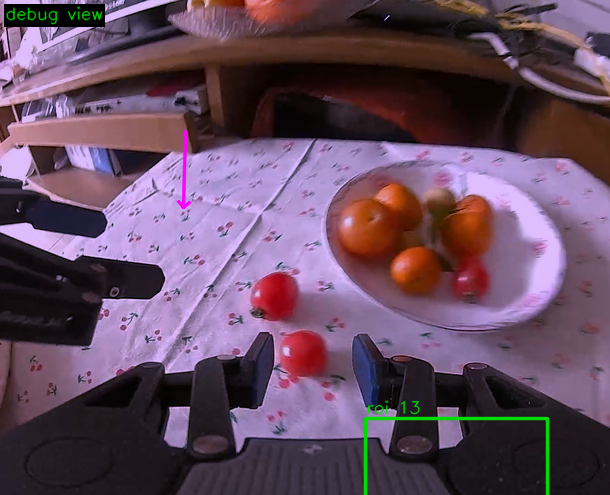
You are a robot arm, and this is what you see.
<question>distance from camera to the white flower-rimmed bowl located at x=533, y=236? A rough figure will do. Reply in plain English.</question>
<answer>It's about 9 inches away.</answer>
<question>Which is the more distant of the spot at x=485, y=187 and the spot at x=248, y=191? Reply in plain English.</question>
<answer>Probably the spot at x=248, y=191.</answer>
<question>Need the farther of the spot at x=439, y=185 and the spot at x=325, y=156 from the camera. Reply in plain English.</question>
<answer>The spot at x=325, y=156 sits farther back.</answer>
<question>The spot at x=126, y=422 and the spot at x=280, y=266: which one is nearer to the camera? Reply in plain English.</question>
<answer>The spot at x=126, y=422 is closest.</answer>
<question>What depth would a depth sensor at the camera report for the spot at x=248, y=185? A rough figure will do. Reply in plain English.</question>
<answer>Close to 14 inches.</answer>
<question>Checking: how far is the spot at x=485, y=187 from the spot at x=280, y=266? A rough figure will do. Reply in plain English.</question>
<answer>That's roughly 8 inches.</answer>
